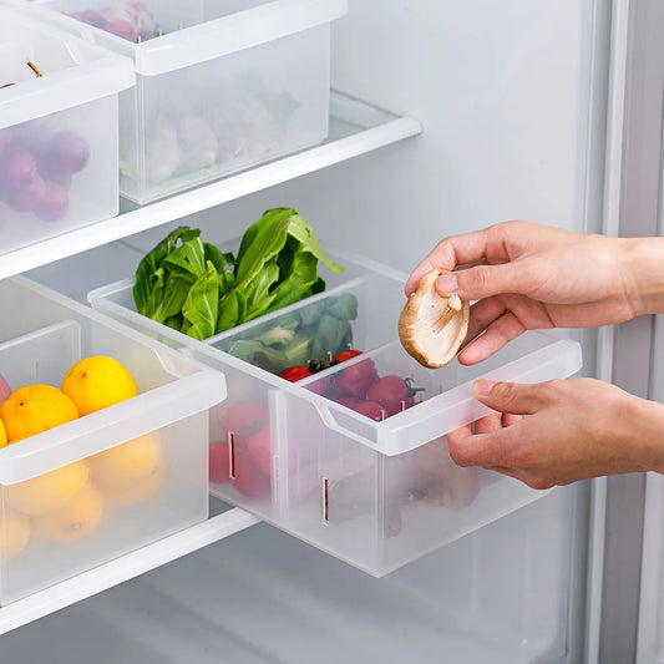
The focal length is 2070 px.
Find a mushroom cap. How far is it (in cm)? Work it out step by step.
Position in the image: (432, 323)
Edge pixels: (432, 270), (432, 368)
Apparent span = 368 - 270 = 98 px
Actual span ≈ 7.6 cm
Depth = focal length × actual span / apparent span = 2070 × 7.6 / 98 = 160.5 cm
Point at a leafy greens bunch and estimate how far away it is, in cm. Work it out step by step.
Position in the image: (228, 278)
Edge pixels: (133, 298), (323, 253)
Apparent span = √((323 - 133)² + (298 - 253)²) = 195 px
Actual span ≈ 16.3 cm
Depth = focal length × actual span / apparent span = 2070 × 16.3 / 195 = 173.0 cm
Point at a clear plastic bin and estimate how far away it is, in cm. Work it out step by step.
Position in the image: (339, 442)
Edge pixels: (89, 297), (541, 491)
Apparent span = √((541 - 89)² + (491 - 297)²) = 492 px
Actual span ≈ 38.8 cm
Depth = focal length × actual span / apparent span = 2070 × 38.8 / 492 = 163.2 cm
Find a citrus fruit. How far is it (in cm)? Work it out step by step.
Position in the image: (47, 490)
Edge pixels: (10, 505), (87, 474)
Apparent span = √((87 - 10)² + (505 - 474)²) = 83 px
Actual span ≈ 6.1 cm
Depth = focal length × actual span / apparent span = 2070 × 6.1 / 83 = 152.1 cm
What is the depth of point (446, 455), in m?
1.631
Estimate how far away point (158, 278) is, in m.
1.725
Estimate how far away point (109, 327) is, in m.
1.666
